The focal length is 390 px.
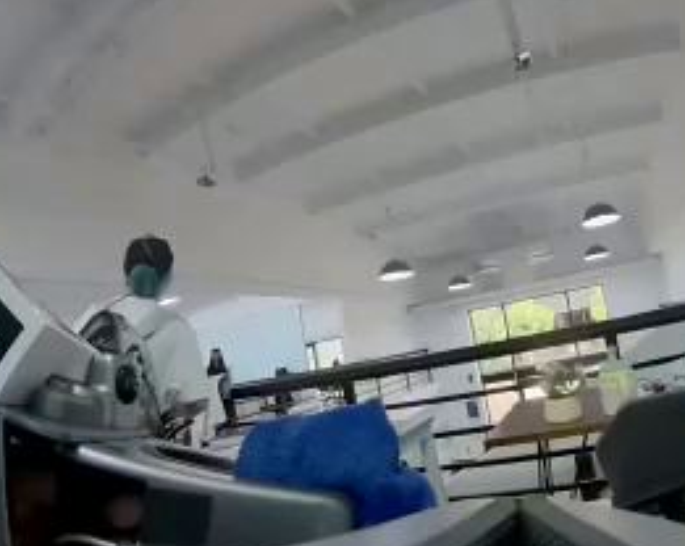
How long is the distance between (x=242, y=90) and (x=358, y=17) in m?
1.225

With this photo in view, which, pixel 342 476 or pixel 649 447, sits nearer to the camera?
pixel 342 476

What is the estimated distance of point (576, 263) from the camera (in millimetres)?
5154

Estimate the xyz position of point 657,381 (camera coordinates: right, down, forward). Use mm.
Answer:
(1054, 383, 1040)

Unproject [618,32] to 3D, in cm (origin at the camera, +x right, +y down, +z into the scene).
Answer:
(229.9, -237.2, 281.6)

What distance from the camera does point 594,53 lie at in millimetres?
3116

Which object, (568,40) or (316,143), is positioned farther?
(316,143)

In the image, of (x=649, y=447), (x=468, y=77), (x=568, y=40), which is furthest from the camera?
(x=468, y=77)

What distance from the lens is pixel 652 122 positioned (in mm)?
3782

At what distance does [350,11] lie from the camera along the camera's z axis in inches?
114.89

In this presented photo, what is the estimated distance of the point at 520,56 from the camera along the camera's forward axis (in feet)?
7.698

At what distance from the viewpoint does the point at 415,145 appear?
5047 mm

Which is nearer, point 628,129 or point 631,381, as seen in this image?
point 631,381

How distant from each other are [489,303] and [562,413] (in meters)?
5.074

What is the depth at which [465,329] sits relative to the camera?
609.1 cm

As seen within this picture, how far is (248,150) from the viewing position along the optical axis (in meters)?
5.031

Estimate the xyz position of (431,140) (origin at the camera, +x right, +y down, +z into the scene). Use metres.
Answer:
(1.035, -1.691, 4.927)

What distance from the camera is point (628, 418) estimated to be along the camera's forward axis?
814 millimetres

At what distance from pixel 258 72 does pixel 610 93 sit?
145.20 inches

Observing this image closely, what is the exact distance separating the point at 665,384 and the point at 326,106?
4127mm

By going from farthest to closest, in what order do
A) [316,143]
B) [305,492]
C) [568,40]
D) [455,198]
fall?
[455,198] → [316,143] → [568,40] → [305,492]

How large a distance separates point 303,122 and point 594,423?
4.354 m

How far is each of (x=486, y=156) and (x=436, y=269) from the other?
2052mm
